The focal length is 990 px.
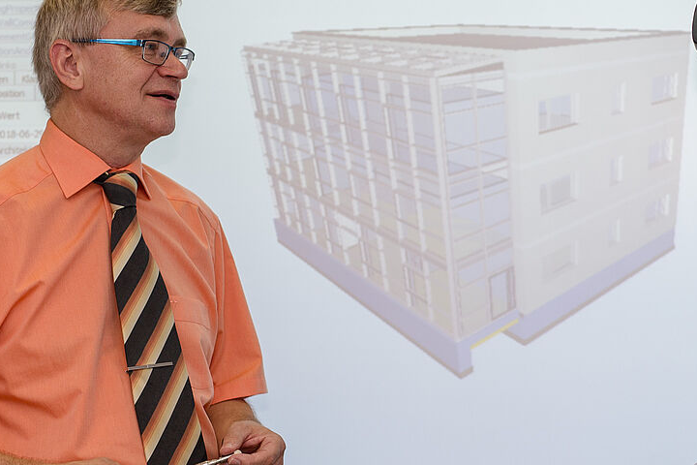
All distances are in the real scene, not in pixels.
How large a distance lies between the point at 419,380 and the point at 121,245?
77 centimetres

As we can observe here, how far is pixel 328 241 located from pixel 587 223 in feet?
1.83

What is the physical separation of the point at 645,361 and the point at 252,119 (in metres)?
1.00

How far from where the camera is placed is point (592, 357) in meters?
2.05

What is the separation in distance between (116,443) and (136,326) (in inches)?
6.9

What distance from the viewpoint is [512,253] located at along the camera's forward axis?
6.78 feet

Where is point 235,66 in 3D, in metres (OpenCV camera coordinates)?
(-0.24, -0.36, 2.21)

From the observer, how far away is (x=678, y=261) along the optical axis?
80.3 inches

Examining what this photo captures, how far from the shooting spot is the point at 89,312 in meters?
1.56

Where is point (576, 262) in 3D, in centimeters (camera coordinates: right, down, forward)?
(48, 6, 206)

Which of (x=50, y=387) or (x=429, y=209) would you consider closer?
(x=50, y=387)

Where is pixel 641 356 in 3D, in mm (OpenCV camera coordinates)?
(619, 264, 2034)

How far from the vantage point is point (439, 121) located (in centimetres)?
206

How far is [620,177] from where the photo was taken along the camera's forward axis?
2059 mm

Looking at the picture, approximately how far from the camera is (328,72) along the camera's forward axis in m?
2.16

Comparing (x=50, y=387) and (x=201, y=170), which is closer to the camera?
(x=50, y=387)

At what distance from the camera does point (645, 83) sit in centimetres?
205

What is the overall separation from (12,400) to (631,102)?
52.0 inches

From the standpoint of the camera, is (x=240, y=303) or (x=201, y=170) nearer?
(x=240, y=303)

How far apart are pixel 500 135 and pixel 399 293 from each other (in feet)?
1.31

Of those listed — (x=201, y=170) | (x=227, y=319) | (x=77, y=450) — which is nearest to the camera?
(x=77, y=450)

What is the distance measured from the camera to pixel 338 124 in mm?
2154

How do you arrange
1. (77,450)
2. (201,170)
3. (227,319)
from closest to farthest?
(77,450), (227,319), (201,170)
